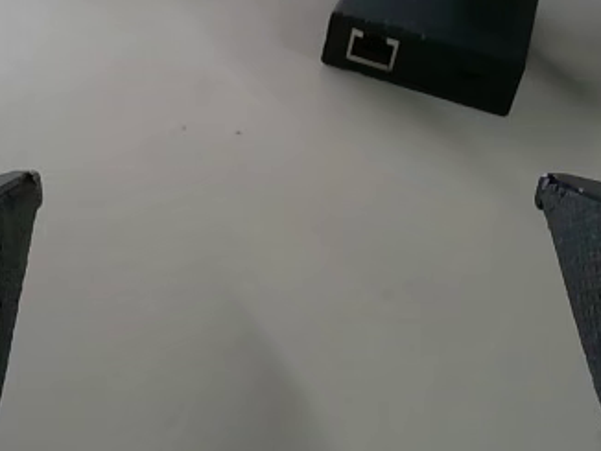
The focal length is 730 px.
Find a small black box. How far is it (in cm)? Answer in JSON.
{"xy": [415, 24], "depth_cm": 21.0}
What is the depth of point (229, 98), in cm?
20.6
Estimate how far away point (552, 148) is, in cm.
19.8
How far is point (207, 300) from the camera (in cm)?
15.2
